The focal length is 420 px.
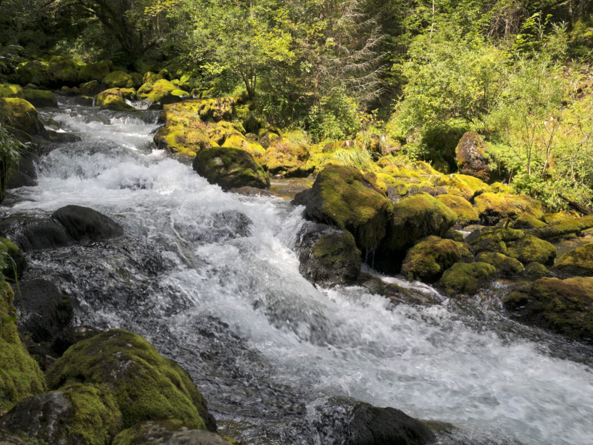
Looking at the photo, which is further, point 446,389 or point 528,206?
point 528,206

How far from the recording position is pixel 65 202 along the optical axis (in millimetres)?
9271

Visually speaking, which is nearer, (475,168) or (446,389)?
(446,389)

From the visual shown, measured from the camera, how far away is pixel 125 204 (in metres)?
9.50

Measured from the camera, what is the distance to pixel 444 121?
18307 mm

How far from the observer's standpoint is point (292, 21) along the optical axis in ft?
63.7

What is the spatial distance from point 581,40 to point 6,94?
26346 mm

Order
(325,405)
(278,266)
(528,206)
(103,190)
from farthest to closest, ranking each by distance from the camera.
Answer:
1. (528,206)
2. (103,190)
3. (278,266)
4. (325,405)

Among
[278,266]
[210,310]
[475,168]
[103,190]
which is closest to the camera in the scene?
[210,310]

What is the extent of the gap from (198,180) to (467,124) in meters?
12.2

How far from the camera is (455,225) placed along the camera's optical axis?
12331 mm

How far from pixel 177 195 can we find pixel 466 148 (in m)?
11.8

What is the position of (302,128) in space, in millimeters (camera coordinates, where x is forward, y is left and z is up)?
(19791, -259, 4491)

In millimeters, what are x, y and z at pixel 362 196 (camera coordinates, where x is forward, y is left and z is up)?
(9039, -1428, 563)

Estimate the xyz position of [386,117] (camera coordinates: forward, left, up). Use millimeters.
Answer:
(23294, -5000, 5832)

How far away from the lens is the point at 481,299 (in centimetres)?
772

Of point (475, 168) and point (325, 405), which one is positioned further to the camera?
point (475, 168)

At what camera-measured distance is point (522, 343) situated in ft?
20.9

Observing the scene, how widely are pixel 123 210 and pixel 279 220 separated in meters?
3.46

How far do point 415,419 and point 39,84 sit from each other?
25480 millimetres

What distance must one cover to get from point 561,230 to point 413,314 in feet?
23.6

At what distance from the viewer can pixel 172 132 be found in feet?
52.1

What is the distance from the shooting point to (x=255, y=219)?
9.65m
